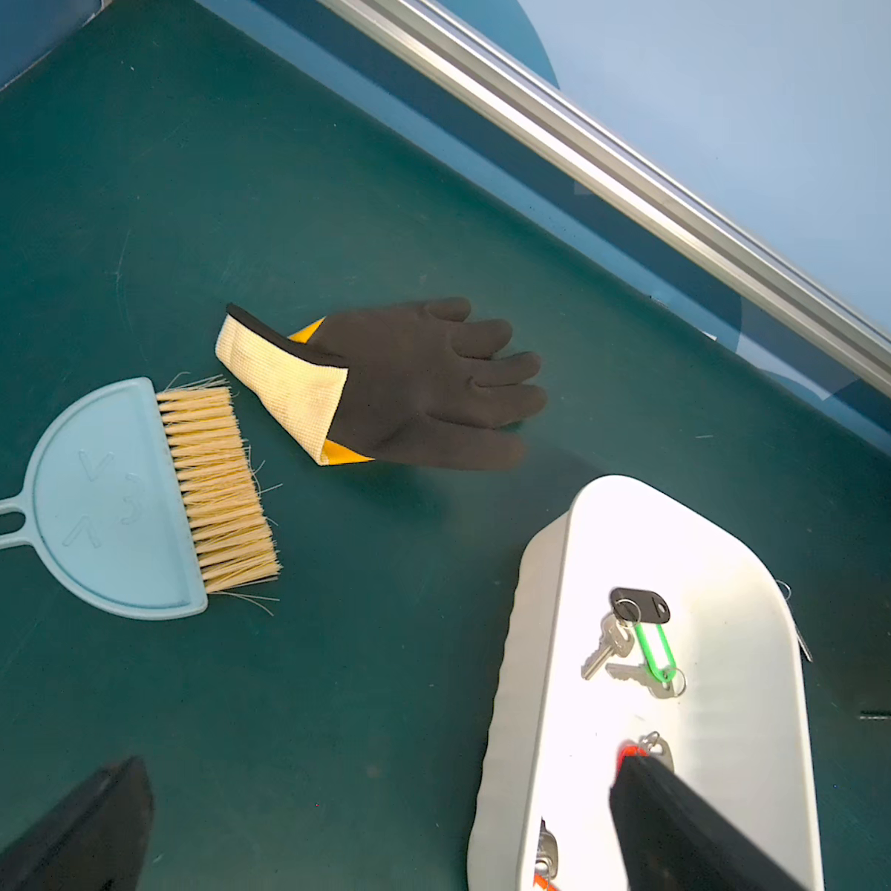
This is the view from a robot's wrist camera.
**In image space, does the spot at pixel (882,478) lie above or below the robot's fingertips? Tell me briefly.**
In the photo, the spot at pixel (882,478) is above the robot's fingertips.

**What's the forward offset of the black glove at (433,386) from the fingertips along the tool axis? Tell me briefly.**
23.8 centimeters forward.

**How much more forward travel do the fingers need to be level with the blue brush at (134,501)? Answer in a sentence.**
I'd say 14.4 centimeters.

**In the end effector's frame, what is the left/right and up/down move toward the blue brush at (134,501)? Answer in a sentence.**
Move 11.8 centimeters to the left and 3.1 centimeters down.

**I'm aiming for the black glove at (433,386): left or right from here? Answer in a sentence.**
That's right.

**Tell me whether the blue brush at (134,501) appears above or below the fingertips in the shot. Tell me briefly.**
In the shot, the blue brush at (134,501) is above the fingertips.

